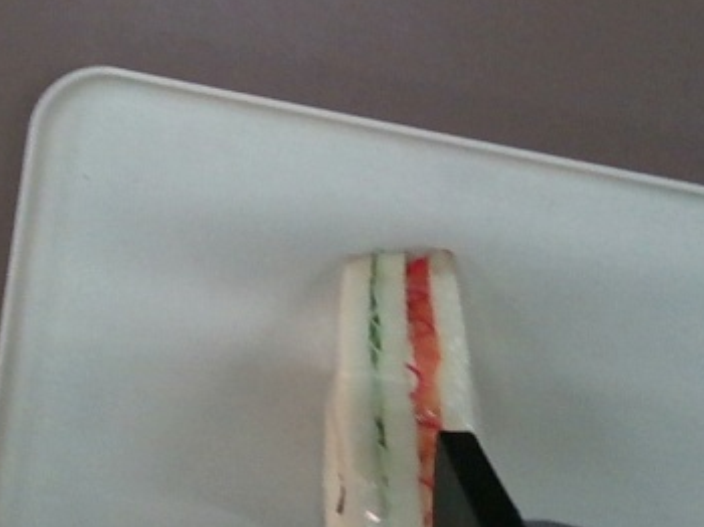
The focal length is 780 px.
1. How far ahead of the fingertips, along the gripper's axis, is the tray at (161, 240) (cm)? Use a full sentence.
The forward distance from the fingertips along the gripper's pointing direction to the tray at (161, 240) is 19.4cm.
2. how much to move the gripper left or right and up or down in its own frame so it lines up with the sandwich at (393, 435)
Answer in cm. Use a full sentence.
In the end effector's frame, pointing the fingers straight at the sandwich at (393, 435) calls for a shift of 5.8cm right and 5.6cm down.
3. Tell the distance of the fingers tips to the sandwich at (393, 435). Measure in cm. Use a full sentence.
From the fingertips, the distance to the sandwich at (393, 435) comes to 13.9cm.
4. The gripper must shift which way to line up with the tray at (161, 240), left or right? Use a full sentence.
The tray at (161, 240) lies to the gripper's left.
